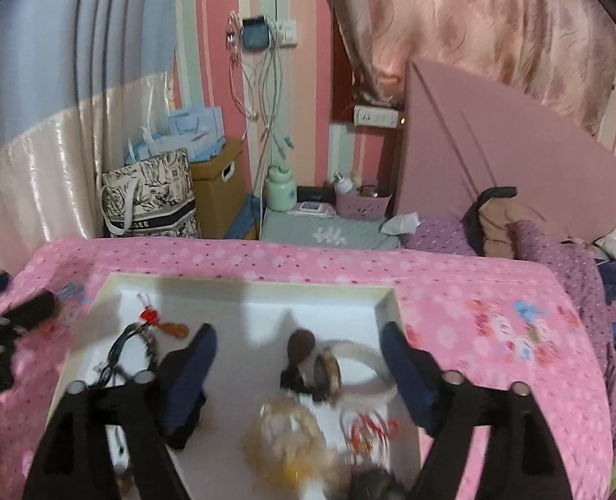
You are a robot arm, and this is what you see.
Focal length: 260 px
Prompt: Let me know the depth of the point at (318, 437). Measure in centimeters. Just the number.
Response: 15.6

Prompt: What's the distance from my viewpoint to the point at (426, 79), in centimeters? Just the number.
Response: 60.9

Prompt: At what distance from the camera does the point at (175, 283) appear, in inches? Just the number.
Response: 10.2

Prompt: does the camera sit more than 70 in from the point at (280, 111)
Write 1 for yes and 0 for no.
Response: 0

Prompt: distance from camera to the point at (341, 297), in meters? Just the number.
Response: 0.265

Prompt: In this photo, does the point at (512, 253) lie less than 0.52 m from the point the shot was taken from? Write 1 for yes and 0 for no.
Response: 0

